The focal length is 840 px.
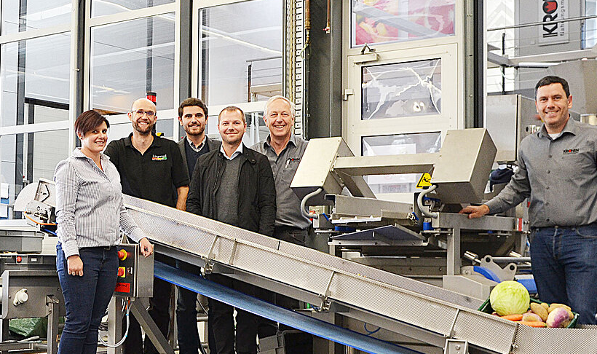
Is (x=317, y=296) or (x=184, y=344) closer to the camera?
(x=317, y=296)

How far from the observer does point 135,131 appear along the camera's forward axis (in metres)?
4.74

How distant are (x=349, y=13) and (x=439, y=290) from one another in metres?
3.89

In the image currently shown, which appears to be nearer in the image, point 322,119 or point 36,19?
point 322,119

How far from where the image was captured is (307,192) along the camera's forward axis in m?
3.85

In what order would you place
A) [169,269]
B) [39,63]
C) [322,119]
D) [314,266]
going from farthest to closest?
1. [39,63]
2. [322,119]
3. [169,269]
4. [314,266]

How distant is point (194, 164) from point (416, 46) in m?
2.29

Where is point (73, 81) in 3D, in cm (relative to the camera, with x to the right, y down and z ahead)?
(-216, -92, 802)

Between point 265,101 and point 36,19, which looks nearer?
point 265,101

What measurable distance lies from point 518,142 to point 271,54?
8.96ft

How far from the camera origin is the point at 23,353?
4.75 m

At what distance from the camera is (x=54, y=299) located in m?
4.54

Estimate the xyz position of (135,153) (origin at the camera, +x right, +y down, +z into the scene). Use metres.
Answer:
(-0.92, -0.13, 4.69)

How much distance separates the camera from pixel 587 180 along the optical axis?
3.63 metres

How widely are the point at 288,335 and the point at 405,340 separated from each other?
0.65 meters

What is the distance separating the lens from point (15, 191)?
8.42 metres

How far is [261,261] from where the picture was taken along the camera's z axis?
370cm

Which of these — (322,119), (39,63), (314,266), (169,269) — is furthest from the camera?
(39,63)

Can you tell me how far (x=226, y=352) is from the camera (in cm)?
442

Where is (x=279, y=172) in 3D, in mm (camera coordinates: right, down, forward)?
(-102, -26, 4600)

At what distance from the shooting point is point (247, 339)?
4380 mm

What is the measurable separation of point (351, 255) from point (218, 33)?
356 centimetres

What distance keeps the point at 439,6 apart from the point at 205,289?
330 cm
